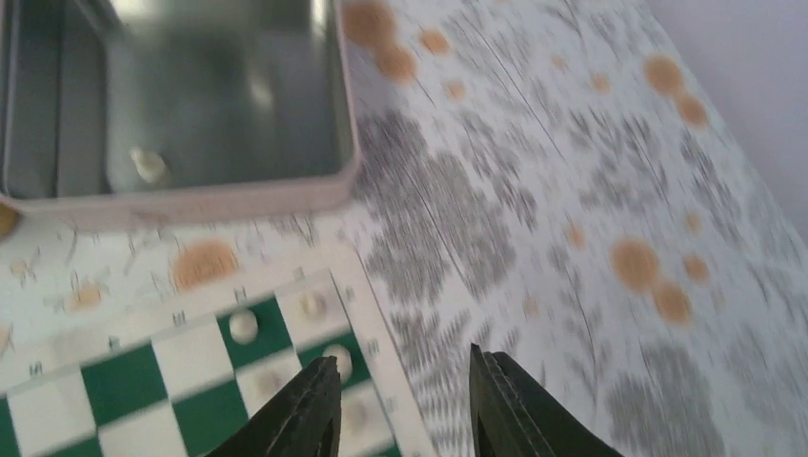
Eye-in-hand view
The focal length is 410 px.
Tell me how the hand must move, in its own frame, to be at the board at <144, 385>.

left by 0.155 meters, down by 0.108 meters, forward by 0.097 meters

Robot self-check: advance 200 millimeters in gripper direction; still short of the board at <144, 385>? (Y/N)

N

